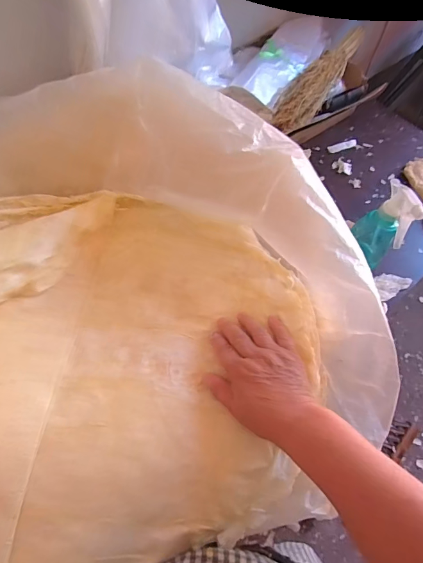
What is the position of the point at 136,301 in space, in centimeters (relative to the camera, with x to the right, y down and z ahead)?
(-9.8, 2.5, 49.6)

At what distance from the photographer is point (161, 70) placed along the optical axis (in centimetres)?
48.0

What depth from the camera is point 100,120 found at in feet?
1.690

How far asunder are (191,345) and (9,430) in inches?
8.07

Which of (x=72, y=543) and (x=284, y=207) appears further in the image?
(x=284, y=207)

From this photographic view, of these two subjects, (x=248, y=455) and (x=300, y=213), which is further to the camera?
(x=300, y=213)

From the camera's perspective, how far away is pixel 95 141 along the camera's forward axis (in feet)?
1.727

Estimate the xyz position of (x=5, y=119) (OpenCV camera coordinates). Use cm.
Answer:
(-26.7, -21.0, 49.4)

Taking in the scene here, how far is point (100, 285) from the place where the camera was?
509 millimetres

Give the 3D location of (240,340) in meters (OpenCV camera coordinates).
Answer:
(0.032, 0.067, 0.431)

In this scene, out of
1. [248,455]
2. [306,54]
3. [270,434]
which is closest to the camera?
[270,434]

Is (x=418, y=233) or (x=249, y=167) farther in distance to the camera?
(x=418, y=233)

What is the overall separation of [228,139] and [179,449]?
1.179 ft

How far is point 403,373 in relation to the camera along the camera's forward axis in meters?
1.363

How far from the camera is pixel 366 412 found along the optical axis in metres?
0.410

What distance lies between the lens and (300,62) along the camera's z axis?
2.644 feet

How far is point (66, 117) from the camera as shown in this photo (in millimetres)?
509

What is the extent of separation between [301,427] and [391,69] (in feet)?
5.088

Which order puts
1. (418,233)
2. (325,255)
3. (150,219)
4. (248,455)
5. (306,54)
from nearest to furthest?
(248,455) → (325,255) → (150,219) → (418,233) → (306,54)

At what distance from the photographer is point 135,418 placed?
397mm

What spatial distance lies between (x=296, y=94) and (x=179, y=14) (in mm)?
265

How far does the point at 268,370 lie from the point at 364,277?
0.145m

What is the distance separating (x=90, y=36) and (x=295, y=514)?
669mm
